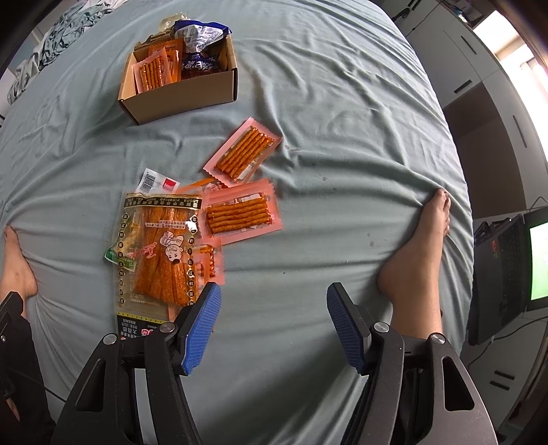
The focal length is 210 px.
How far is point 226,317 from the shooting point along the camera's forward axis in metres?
0.272

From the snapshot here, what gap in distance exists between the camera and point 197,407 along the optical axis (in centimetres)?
23.7

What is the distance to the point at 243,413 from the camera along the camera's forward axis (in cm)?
24.5

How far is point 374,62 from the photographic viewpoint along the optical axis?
14.52 inches

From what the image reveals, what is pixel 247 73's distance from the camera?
0.325 m

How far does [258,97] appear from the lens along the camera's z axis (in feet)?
1.066

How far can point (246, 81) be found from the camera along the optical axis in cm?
32.4
